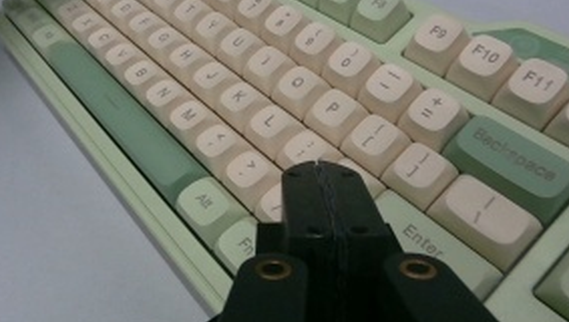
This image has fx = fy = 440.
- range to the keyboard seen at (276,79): 17.4 centimetres.
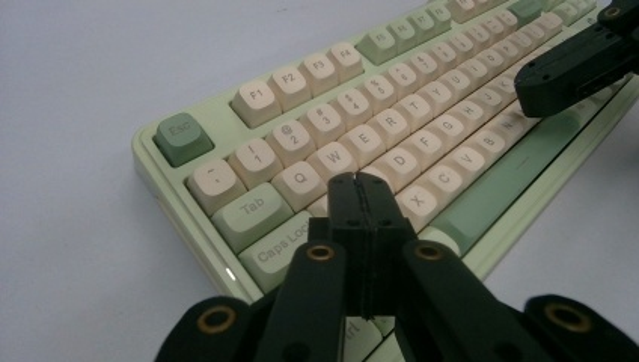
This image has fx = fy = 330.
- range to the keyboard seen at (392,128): 15.9 centimetres.
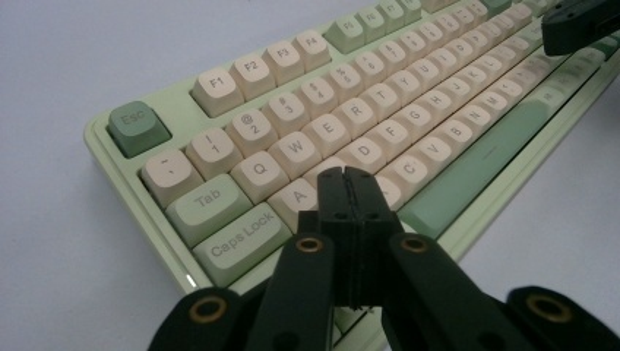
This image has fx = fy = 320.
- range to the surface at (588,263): 15.7 centimetres.
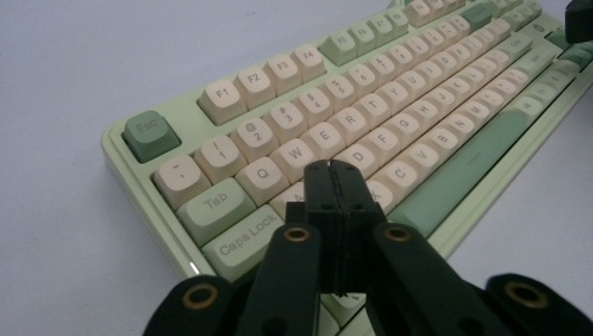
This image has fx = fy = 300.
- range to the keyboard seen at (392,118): 16.9 centimetres.
